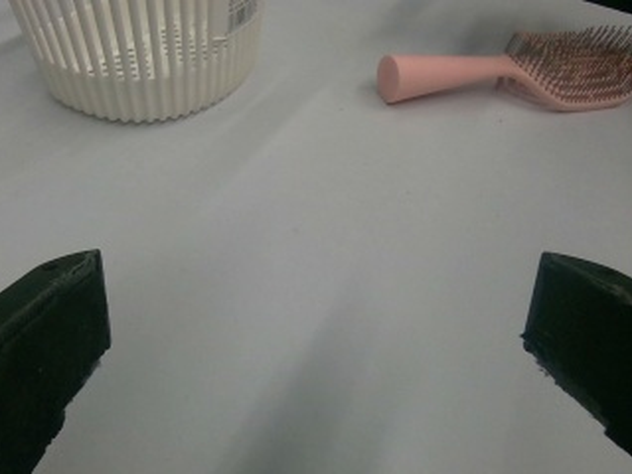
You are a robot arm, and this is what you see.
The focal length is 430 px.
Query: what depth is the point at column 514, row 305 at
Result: 21.4 centimetres
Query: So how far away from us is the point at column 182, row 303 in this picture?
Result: 18.1 centimetres
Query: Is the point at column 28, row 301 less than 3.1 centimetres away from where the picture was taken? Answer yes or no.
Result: no
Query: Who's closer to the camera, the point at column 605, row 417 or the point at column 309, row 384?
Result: the point at column 605, row 417
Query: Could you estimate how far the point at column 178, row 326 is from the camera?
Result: 17.4 centimetres
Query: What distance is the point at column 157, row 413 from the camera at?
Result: 15.2 centimetres
